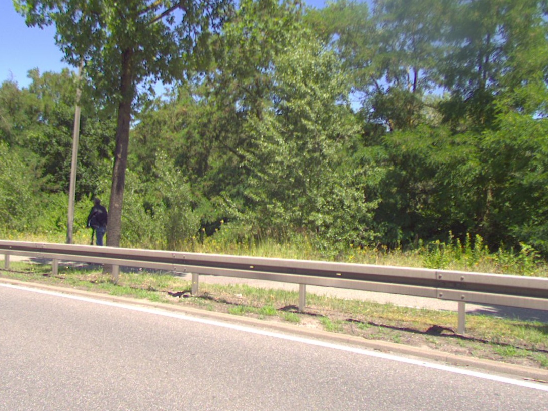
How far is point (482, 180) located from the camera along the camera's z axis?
17788mm

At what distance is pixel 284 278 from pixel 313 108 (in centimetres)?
957

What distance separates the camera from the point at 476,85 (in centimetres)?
1939

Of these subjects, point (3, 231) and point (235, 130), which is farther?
point (3, 231)

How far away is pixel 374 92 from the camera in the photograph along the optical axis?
25.3 meters

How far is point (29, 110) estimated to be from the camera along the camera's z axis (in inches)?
1358

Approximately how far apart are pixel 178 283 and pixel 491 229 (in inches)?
592

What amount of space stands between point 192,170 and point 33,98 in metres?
14.2

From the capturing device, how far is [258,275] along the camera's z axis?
22.7 feet

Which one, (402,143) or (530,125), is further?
(402,143)

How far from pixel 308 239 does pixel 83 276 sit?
7678 mm

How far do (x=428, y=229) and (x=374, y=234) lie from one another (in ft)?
6.95

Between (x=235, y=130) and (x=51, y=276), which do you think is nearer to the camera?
(x=51, y=276)

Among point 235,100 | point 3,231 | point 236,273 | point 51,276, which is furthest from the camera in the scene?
point 3,231

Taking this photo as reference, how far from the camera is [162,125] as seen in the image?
2666cm

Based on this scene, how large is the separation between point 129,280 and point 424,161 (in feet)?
39.5

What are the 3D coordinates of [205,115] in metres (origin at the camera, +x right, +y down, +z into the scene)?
(-3.72, -4.71, 26.71)

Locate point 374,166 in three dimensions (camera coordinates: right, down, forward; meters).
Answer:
(3.76, -1.45, 20.01)

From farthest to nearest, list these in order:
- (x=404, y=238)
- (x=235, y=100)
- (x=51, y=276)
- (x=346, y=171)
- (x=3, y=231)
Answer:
(x=3, y=231) > (x=235, y=100) > (x=404, y=238) > (x=346, y=171) > (x=51, y=276)

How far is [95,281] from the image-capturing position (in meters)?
9.37

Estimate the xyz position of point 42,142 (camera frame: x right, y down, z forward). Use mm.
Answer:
(-15644, -4165, 32214)

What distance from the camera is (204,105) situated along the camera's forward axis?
2962 centimetres

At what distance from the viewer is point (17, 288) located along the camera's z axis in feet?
29.6
